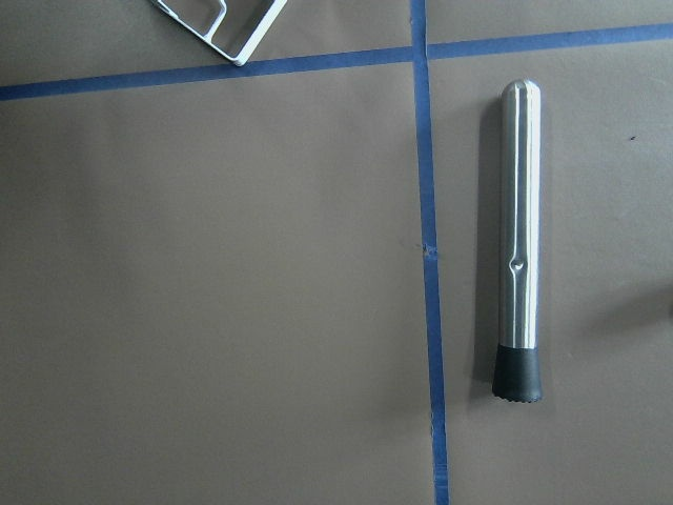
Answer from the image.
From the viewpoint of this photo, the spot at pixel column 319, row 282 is 35.1 centimetres away.
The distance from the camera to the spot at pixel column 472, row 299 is 34.4 centimetres.
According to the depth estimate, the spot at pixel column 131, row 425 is 37.2 centimetres from the camera.
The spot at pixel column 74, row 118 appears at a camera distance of 35.3 centimetres.
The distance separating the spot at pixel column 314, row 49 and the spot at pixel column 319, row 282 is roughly 16.1 centimetres.
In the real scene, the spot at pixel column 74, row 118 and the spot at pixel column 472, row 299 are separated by 31.4 centimetres, point to point.
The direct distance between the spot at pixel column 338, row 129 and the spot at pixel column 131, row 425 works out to 26.9 centimetres.
